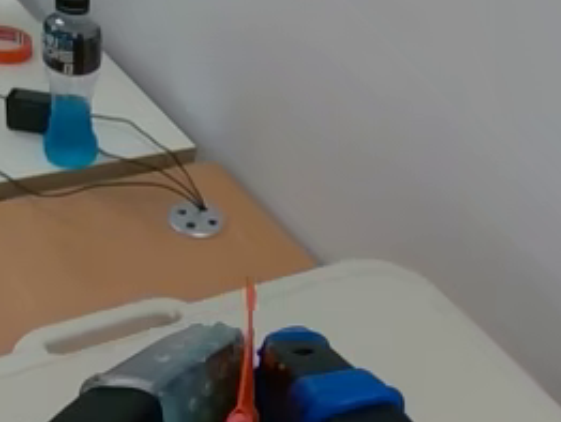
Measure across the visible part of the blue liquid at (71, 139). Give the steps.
Real span ≈ 8.9 cm
Edge pixels: (71, 97), (71, 168)
Apparent span = 168 − 97 = 71 px
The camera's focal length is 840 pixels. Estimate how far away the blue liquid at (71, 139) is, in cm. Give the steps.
Depth = focal length × real span / apparent span = 840 × 8.9 / 71 = 105.3 cm
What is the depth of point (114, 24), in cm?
127.6
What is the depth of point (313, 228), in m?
1.053
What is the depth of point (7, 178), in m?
1.041
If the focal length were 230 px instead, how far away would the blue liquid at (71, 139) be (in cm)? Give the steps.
Depth = focal length × real span / apparent span = 230 × 8.9 / 71 = 28.8 cm
